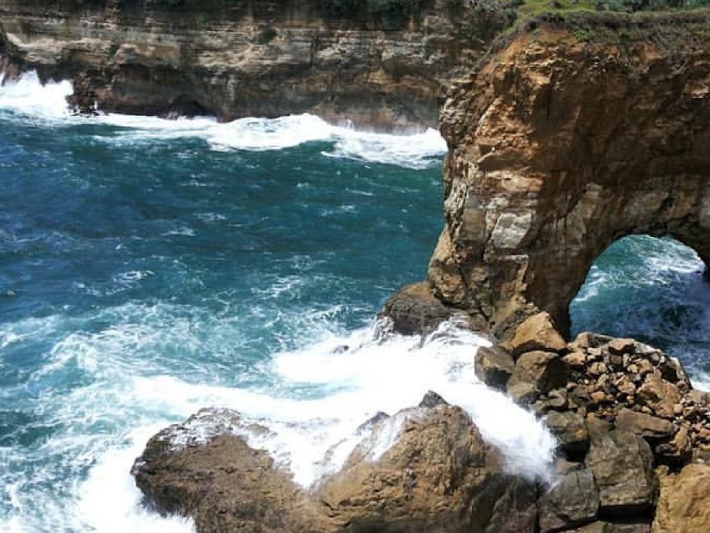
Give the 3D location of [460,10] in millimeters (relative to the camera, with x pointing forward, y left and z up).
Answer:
(50520, -6169, 14941)

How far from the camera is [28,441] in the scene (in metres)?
21.4

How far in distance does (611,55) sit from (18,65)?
176 ft

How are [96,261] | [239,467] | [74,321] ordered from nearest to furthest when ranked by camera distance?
[239,467], [74,321], [96,261]

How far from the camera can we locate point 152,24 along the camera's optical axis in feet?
184

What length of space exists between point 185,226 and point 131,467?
18.9 m

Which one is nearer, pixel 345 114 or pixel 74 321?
pixel 74 321

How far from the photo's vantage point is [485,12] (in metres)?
49.4

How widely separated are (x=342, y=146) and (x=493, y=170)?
94.3 feet

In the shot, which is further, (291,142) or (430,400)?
(291,142)

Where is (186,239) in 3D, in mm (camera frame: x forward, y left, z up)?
(35533, 6652, 1101)

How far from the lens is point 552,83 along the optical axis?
74.6 feet

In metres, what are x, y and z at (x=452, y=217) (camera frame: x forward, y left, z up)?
(25.20, -2.81, 1.42)

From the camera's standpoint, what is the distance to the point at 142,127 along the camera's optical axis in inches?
2220

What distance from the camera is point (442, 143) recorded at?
52403mm

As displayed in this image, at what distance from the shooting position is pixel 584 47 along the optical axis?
22.7 m

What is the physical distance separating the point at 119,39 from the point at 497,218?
4124cm

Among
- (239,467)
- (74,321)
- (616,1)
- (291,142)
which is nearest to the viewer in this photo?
(239,467)

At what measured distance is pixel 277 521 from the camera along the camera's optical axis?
52.8ft

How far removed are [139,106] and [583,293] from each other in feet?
125

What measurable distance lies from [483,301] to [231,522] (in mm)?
10549

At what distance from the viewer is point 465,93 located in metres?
24.3

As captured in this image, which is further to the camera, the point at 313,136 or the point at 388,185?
the point at 313,136
